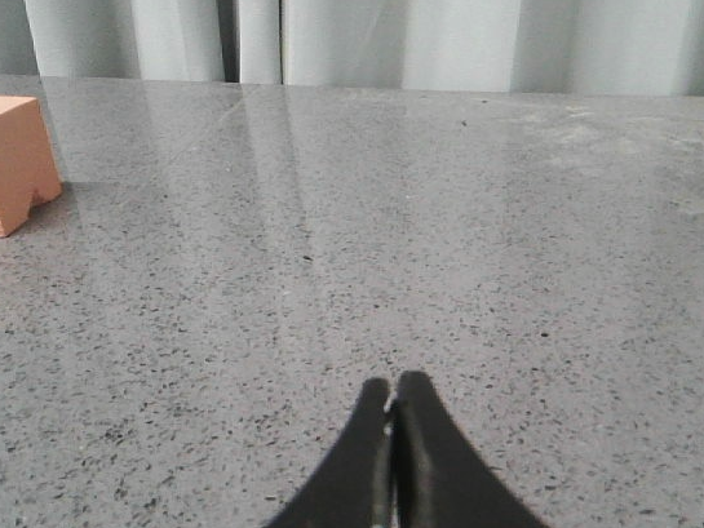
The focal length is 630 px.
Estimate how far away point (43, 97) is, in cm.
59.3
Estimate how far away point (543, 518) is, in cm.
19.0
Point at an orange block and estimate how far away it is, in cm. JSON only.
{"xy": [17, 163], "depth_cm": 35.0}
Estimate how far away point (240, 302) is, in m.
0.291
